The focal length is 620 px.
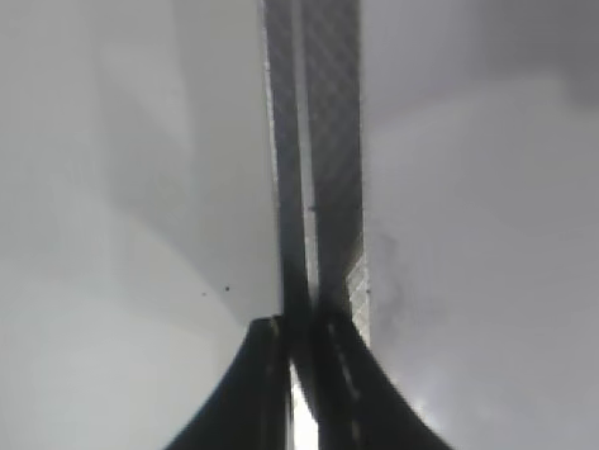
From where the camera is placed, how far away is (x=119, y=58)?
0.11m

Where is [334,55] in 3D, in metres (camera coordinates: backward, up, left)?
(-0.107, 0.029, -0.006)

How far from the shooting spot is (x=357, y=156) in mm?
113

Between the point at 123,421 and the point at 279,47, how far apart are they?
86 mm

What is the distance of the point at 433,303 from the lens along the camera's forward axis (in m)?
0.12

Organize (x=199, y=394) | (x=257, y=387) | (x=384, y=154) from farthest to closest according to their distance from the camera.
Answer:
(x=199, y=394) > (x=384, y=154) > (x=257, y=387)

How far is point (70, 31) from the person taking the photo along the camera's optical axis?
0.353 feet

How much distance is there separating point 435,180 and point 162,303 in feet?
0.19

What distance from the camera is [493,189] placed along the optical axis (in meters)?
0.12

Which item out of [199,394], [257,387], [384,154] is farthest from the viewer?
[199,394]

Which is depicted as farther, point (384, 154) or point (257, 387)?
point (384, 154)

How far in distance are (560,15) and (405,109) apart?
1.21 inches

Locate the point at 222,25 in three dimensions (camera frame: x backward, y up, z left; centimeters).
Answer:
(-10.5, 3.4, 1.3)

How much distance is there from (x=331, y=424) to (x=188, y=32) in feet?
0.22

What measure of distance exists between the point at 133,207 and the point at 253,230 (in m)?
0.02

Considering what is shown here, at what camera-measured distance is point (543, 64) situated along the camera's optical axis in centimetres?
11.1

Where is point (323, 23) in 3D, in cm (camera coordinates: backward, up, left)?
(-10.5, 3.4, -0.4)

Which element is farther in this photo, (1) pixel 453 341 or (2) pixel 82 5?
(1) pixel 453 341

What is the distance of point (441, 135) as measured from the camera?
11.3cm

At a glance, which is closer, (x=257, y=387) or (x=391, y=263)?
(x=257, y=387)

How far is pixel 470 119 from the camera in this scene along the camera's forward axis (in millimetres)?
113

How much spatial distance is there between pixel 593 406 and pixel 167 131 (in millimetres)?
104

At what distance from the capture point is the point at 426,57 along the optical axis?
4.25 inches
